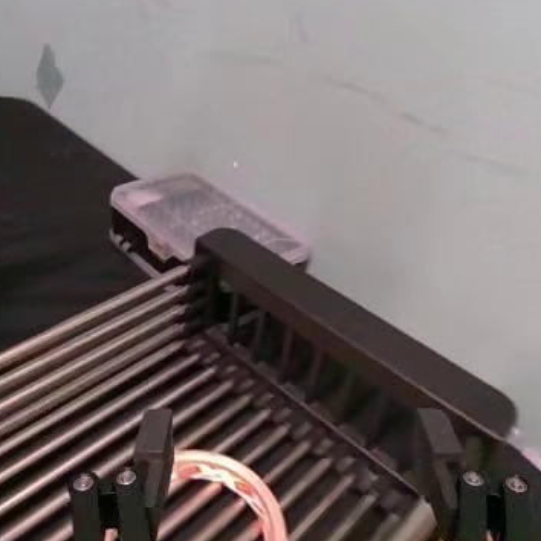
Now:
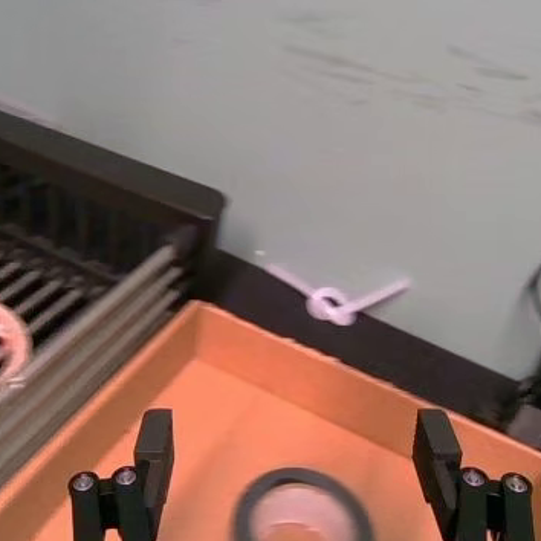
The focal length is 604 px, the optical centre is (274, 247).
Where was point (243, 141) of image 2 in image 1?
[524, 318]
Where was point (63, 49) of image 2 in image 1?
[331, 180]
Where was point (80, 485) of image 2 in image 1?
on the gripper
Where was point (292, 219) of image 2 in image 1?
out of view
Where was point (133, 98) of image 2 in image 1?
[399, 243]
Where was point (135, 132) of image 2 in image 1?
[393, 275]
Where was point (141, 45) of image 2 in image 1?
[420, 195]
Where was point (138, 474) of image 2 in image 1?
on the gripper
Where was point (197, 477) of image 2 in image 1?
out of view
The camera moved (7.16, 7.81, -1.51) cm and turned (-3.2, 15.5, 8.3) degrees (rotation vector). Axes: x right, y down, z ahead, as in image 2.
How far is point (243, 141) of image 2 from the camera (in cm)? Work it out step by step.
Match in image 1: (524, 318)
Lens distortion: small
With the camera's turn undone = (524, 318) rotated by (3.2, -15.5, -8.3) degrees = (352, 257)
Parallax in y = 257 - 141 = 116 px
Pixels from centre = 257 - 247 = 10 px
Depth = (focal length × move down - pixels from centre × move ahead) / parallax = (604 × 7.81 - 10 × (-1.51)) / 116 = (4717.24 - (-15.1)) / 116 = 4732.34 / 116 = 40.8 cm
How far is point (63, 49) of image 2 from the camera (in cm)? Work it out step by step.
Match in image 1: (331, 180)
Lens distortion: small
With the camera's turn undone = (331, 180) rotated by (3.2, -15.5, -8.3) degrees = (154, 149)
Parallax in y = 149 - 49 = 100 px
Pixels from centre = 149 - 247 = -98 px
Depth = (focal length × move down - pixels from centre × move ahead) / parallax = (604 × 7.81 - (-98) × (-1.51)) / 100 = (4717.24 - 147.98) / 100 = 4569.26 / 100 = 45.7 cm
